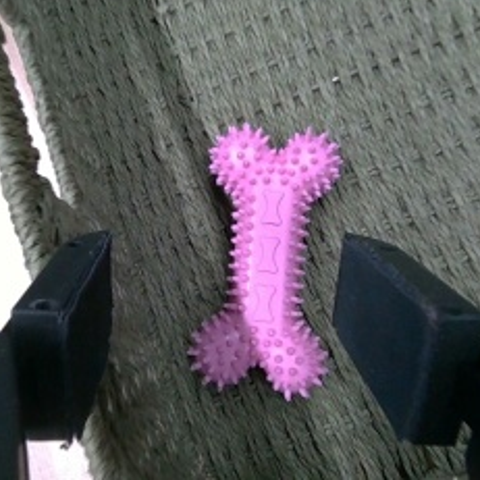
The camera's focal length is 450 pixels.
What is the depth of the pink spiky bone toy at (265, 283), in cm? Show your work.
Real size ≈ 9.2 cm
Endpoints: (257, 365), (279, 150)
Apparent size = √((279 − 257)² + (365 − 150)²) = 216 px
Distance from the camera = focal length × real size / apparent size = 450 × 9.2 / 216 = 19.2 cm
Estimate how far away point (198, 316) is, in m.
0.221
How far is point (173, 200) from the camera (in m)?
0.231
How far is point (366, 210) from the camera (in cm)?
21.6
